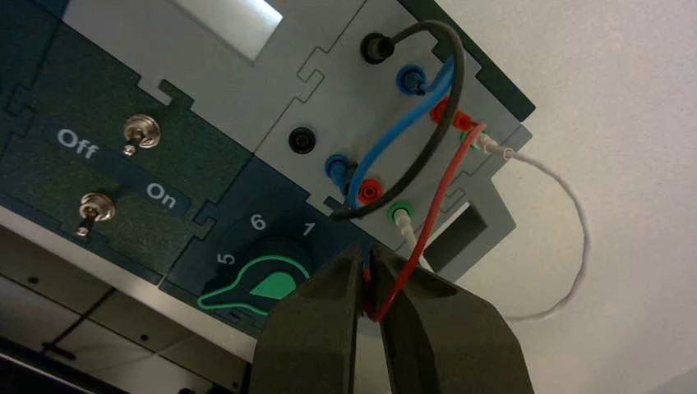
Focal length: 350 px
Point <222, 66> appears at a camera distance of 16.2 centimetres.
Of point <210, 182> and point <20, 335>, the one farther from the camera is point <20, 335>.
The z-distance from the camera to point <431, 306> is 8.2 centimetres.
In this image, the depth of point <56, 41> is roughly 15.5 centimetres.
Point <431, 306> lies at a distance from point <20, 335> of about 56.5 centimetres.
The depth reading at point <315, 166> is 18.5 centimetres.
